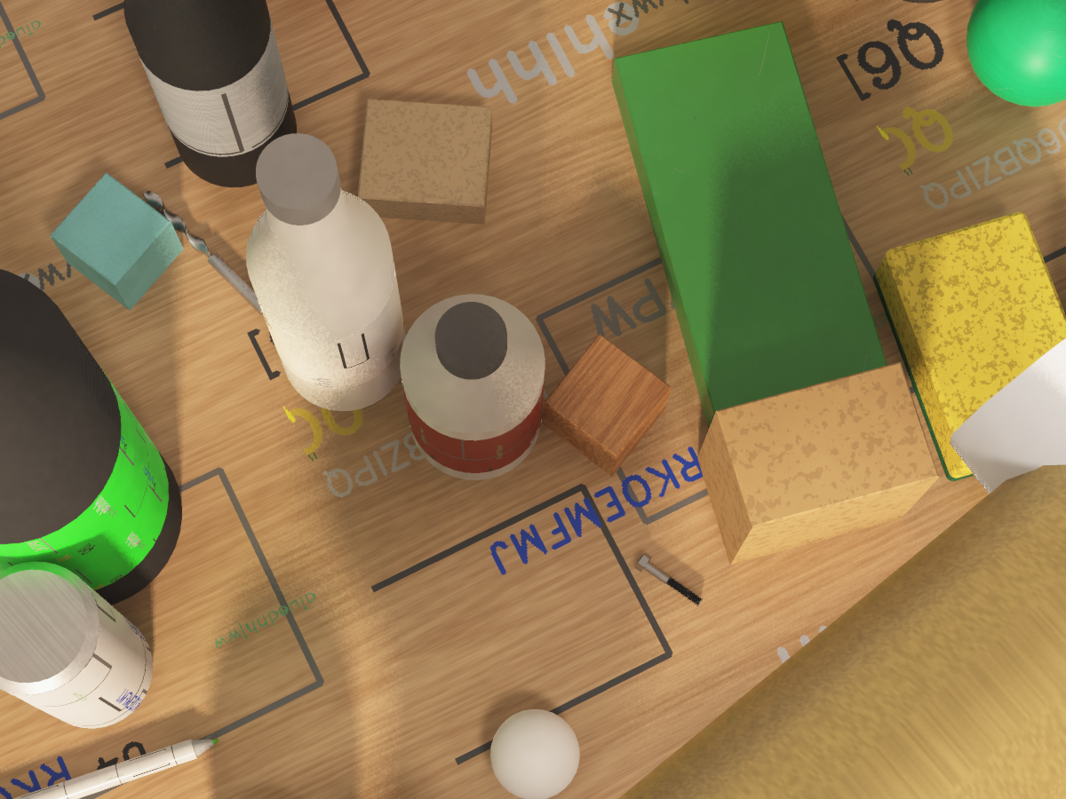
The cube at (605, 405) is at a depth of 36 inches.
Measured from the camera, the spot at (435, 291) is 38 inches away.
The camera depth at the block at (117, 241) is 37 inches.
From the lens, the box at (425, 161) is about 38 inches away.
For the spot at (659, 7) versus the spot at (11, 629), closer to the camera is the spot at (11, 629).
From the lens, the ball at (535, 754) is about 34 inches away.
From the viewpoint of this photo, the spot at (44, 747) is 36 inches away.
The spot at (938, 352) appears at a camera distance of 37 inches.
